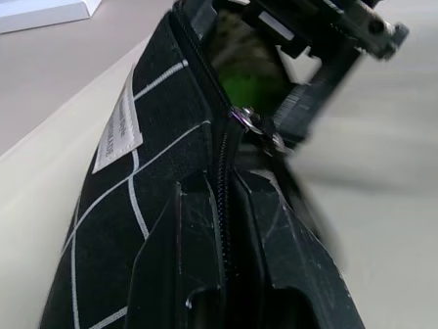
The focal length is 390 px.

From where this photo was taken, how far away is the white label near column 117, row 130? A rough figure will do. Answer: approx. 0.14 m
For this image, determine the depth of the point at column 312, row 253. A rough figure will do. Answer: approx. 0.07 m
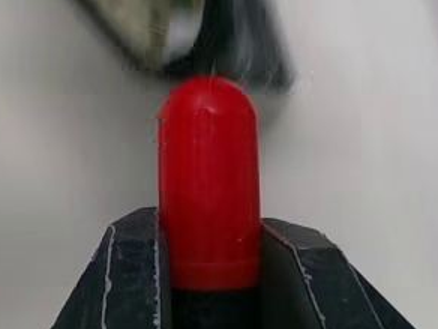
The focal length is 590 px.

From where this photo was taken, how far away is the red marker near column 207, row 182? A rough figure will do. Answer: approx. 0.09 m
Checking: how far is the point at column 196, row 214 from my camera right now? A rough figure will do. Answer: approx. 0.09 m
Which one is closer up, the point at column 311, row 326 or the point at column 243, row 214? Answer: the point at column 311, row 326
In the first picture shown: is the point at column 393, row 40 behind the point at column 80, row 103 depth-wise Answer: nope
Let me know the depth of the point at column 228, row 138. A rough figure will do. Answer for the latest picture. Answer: approx. 0.09 m
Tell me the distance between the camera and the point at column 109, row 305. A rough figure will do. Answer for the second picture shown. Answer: approx. 0.07 m
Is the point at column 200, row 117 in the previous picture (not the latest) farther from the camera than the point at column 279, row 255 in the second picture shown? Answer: yep
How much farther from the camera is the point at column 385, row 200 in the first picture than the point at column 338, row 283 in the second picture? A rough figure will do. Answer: 0.13 m
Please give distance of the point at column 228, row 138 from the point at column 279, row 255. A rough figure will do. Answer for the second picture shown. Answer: approx. 0.02 m
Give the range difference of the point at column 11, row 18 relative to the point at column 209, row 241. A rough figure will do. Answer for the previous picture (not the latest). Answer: approx. 0.50 m
